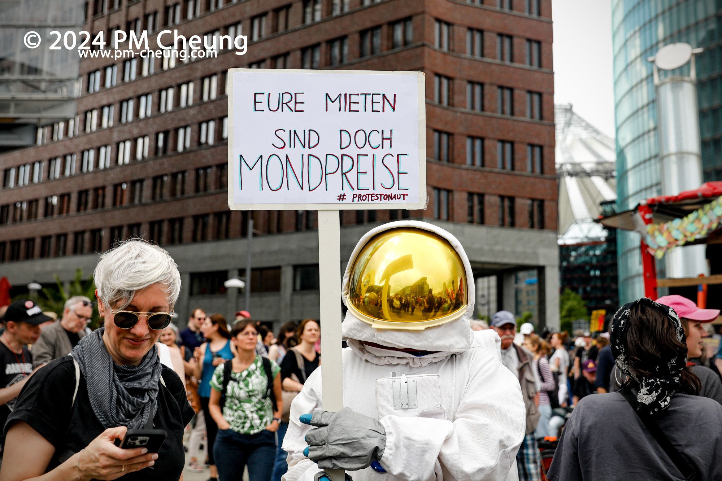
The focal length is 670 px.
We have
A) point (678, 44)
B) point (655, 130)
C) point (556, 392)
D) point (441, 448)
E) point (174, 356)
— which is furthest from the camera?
point (655, 130)

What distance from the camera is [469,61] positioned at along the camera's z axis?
108 ft

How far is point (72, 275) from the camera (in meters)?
43.5

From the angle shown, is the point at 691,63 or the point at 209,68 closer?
the point at 691,63

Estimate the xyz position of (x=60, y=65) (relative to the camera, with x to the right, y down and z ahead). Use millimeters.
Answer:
(-6093, -3549, 13664)

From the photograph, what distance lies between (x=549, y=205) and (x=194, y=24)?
2303 cm

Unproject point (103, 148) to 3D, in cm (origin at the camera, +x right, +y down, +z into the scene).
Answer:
(-1646, -588, 4306)

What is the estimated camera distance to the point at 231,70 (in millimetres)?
2609

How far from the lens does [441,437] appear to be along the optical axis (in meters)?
2.16

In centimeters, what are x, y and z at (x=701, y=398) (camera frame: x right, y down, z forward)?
(128, 60, 254)

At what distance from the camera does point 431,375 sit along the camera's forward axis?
7.86ft

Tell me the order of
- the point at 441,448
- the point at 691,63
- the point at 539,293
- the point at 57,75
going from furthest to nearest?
the point at 539,293, the point at 691,63, the point at 57,75, the point at 441,448

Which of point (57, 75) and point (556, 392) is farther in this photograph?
point (57, 75)

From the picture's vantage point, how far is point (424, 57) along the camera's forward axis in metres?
31.3

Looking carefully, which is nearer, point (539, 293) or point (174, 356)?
point (174, 356)

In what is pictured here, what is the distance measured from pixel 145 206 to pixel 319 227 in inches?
1590

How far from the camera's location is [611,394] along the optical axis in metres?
2.63

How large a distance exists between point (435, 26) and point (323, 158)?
31.4m

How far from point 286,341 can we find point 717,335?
5419mm

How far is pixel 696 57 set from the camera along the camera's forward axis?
4881cm

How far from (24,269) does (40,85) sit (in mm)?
37837

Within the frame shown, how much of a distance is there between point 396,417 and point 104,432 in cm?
89

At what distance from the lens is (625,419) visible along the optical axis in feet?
8.34
